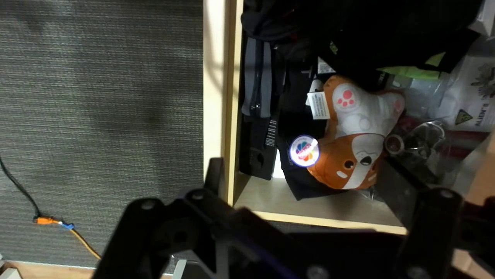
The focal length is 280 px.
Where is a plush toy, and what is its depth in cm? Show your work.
Location: (365, 112)
Edge pixels: (338, 188), (365, 91)
Span in pixels = √((365 − 338)² + (188 − 91)²) = 101 px
Physical span ≈ 11.4 cm
Distance = focal length × physical span / span in pixels = 280 × 11.4 / 101 = 31.6 cm
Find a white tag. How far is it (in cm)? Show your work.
Location: (317, 99)
Edge pixels: (315, 92), (322, 119)
Span in pixels = √((322 − 315)² + (119 − 92)²) = 28 px
Physical span ≈ 3.2 cm
Distance = focal length × physical span / span in pixels = 280 × 3.2 / 28 = 32.0 cm
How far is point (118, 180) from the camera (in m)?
1.166
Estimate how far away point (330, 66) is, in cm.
33.1
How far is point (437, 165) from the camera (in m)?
0.350
